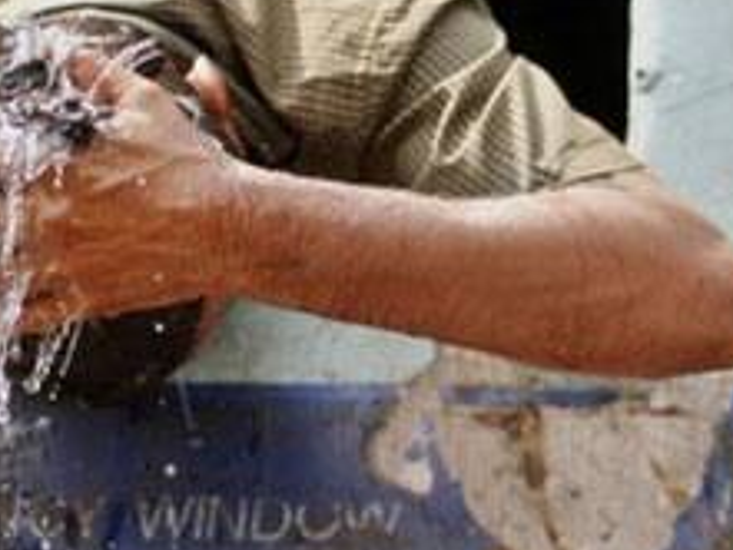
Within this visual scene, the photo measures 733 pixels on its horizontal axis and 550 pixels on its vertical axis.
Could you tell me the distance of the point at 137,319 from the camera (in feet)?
6.80

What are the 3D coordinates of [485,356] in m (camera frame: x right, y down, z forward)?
(0.09, 0.06, 2.16)

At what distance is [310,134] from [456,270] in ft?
0.87

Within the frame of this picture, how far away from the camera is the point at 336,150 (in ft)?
7.20

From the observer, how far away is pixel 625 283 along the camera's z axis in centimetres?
199

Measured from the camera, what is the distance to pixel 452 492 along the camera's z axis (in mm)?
2150

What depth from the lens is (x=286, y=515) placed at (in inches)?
85.0

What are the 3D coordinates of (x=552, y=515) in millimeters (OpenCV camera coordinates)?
(140, 182, 2133)

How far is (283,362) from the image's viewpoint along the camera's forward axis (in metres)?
2.19

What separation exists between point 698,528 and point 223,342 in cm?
39

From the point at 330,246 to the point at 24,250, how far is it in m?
0.21

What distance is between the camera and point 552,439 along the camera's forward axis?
2151 mm

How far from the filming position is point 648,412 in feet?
7.02

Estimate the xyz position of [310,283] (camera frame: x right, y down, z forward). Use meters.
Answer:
(-0.04, 0.01, 1.96)

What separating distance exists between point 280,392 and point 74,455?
0.54ft

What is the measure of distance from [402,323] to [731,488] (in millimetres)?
308

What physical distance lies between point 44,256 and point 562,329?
0.36m

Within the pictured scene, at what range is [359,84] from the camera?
214 centimetres
